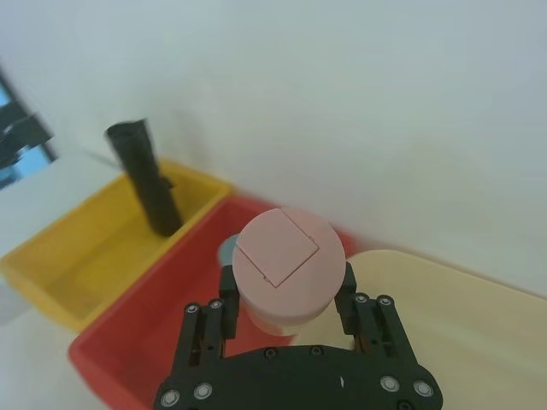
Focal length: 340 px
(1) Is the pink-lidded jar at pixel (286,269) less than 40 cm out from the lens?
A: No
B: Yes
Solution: B
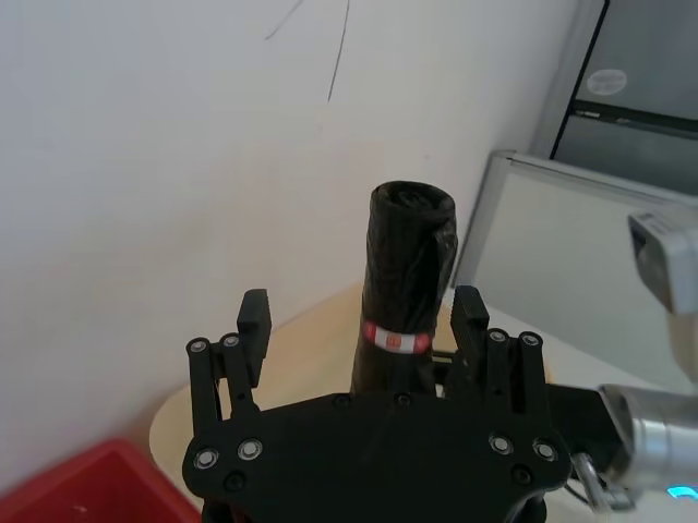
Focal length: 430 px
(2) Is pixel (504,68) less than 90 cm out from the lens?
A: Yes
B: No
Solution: A
